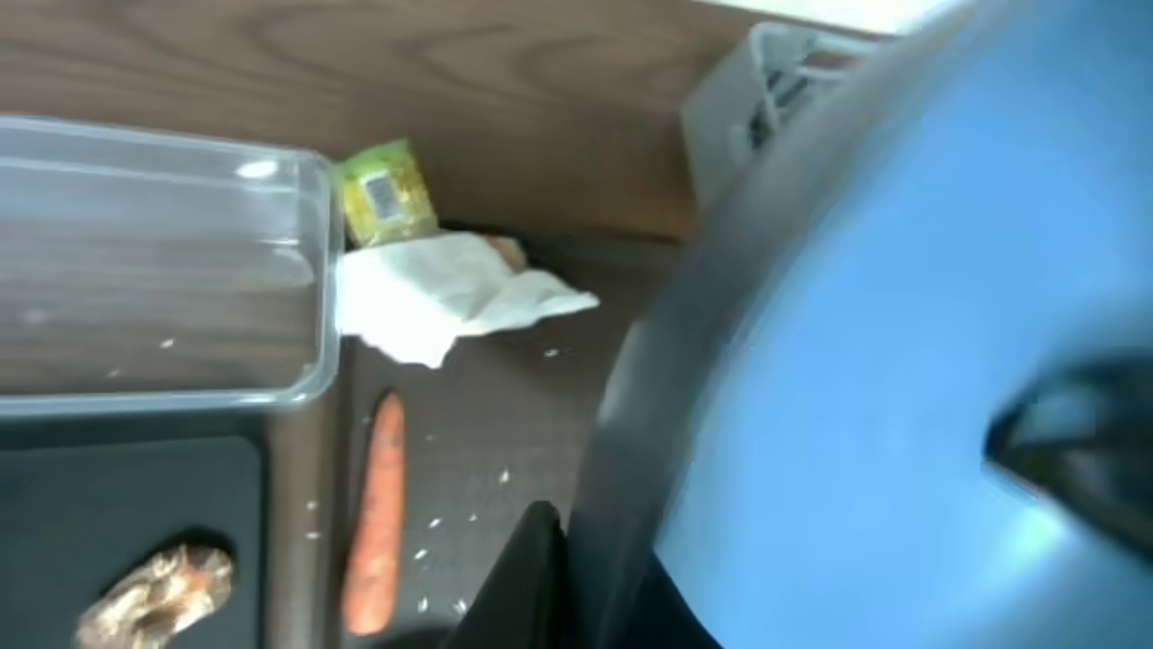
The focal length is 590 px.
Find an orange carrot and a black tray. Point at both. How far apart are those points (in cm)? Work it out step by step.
Orange carrot: pixel (375, 514), depth ≈ 33.7 cm
Black tray: pixel (108, 505), depth ≈ 31.0 cm
Difference in the image plane ≈ 13.5 cm
Depth difference = 33.7 - 31.0 = 2.7 cm
Straight-line distance = √(difference in the image plane² + depth difference²) = √(13.5² + 2.7²) = 13.8 cm
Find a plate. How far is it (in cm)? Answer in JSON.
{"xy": [865, 363], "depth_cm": 12.1}
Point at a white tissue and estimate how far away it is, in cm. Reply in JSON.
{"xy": [453, 298], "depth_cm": 37.5}
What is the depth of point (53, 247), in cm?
33.4
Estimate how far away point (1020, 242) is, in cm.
11.7
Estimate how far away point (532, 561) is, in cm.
7.2
